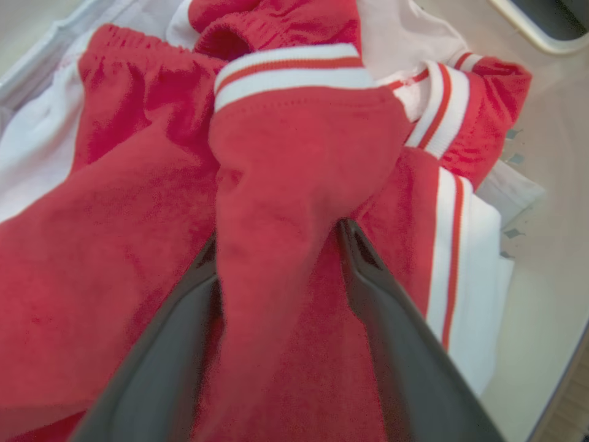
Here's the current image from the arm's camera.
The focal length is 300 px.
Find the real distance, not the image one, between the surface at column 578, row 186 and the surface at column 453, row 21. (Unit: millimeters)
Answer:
91 millimeters.
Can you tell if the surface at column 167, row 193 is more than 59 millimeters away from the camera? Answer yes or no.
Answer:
Yes.
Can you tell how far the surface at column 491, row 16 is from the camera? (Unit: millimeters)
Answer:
122 millimeters.
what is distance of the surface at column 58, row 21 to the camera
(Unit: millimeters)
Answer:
99 millimeters.
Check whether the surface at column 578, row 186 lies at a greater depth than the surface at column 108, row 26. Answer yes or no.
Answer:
Yes.
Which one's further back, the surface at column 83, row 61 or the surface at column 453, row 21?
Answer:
The surface at column 453, row 21.
